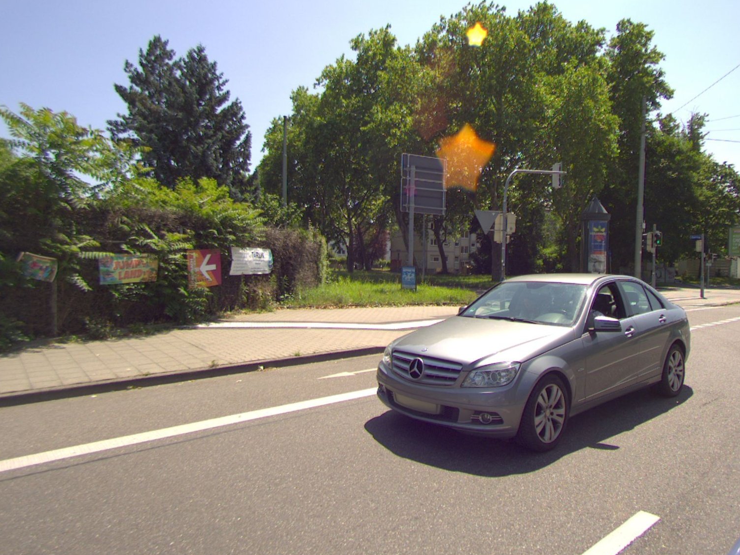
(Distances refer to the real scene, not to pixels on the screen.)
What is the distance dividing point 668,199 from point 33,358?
5078 cm

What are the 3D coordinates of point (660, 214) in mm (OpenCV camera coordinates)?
(27209, -5702, 44698)

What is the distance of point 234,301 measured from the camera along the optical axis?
12.6 metres

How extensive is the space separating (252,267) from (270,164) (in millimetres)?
40976

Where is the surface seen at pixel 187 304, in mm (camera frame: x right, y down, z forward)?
(-4003, 574, 10941)

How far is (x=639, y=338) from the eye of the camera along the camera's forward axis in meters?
5.01

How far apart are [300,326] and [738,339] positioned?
31.1ft

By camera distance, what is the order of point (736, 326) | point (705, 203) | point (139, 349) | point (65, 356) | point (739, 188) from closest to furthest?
1. point (65, 356)
2. point (139, 349)
3. point (736, 326)
4. point (705, 203)
5. point (739, 188)

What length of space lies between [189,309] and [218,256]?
5.56ft

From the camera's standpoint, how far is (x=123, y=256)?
9632 mm

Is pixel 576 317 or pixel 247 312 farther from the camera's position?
pixel 247 312

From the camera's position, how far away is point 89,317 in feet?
30.0

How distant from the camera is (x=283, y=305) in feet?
47.1

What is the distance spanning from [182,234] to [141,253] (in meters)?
0.95

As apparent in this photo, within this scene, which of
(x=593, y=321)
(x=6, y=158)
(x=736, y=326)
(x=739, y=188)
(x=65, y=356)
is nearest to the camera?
(x=593, y=321)

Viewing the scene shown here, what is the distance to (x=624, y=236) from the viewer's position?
4628 cm

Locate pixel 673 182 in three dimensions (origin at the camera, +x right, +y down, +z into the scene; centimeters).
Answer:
(2827, -854, 4445)

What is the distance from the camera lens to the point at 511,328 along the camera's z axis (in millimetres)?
4781

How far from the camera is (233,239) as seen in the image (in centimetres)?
1225

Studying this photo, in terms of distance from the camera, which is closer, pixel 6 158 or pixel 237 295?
pixel 6 158

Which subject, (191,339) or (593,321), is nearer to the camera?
(593,321)

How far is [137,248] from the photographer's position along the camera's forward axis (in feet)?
32.7

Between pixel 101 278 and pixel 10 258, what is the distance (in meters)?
1.46
